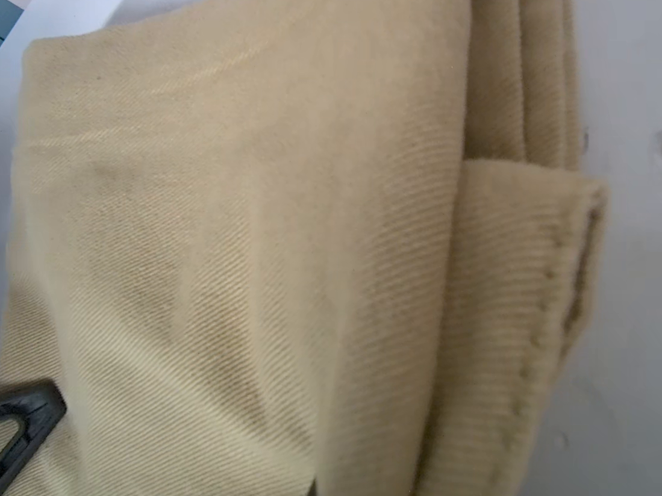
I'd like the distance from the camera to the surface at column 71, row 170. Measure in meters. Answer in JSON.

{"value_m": 0.188}

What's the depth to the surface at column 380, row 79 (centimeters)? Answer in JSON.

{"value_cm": 8.5}

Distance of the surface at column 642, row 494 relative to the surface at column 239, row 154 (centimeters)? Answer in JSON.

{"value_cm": 13.0}

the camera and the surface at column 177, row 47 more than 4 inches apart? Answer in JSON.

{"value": true}

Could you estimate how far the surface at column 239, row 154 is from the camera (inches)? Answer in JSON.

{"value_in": 5.1}

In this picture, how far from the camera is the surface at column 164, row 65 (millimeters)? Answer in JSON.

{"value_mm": 158}

